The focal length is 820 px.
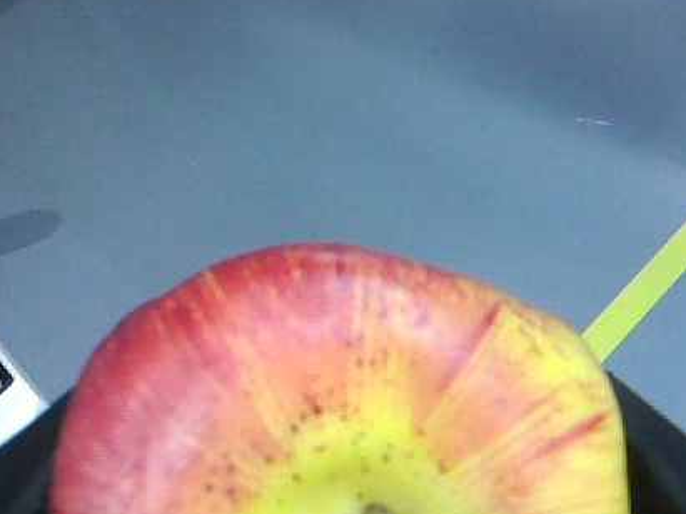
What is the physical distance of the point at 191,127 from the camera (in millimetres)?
2101

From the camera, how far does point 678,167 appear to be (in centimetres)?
148.7

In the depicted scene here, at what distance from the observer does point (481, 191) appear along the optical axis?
161.4 centimetres

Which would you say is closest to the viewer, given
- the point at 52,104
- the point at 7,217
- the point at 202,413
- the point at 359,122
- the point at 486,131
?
the point at 202,413

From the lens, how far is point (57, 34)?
2.691 meters

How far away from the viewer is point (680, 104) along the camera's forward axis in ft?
5.215

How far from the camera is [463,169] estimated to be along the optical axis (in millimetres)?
1672

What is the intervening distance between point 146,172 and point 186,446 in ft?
6.623

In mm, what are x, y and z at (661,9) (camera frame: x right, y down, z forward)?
(707, -551, 1796)

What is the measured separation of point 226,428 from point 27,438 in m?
0.025

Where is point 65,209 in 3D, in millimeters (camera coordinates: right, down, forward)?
(-679, -118, 2039)

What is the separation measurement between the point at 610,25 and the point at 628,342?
2.790 feet

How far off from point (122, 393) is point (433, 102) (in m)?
1.807

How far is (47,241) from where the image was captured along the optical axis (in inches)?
77.78

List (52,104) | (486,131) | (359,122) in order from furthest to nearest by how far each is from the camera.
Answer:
(52,104) → (359,122) → (486,131)

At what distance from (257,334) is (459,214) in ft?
5.002

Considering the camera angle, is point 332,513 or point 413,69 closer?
point 332,513

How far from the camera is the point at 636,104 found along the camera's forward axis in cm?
162.9

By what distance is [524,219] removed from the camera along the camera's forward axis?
5.017ft

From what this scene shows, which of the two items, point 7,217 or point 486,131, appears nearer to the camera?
point 486,131

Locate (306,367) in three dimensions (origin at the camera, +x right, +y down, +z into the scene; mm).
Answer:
(-4, 12, 89)

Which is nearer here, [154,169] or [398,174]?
[398,174]
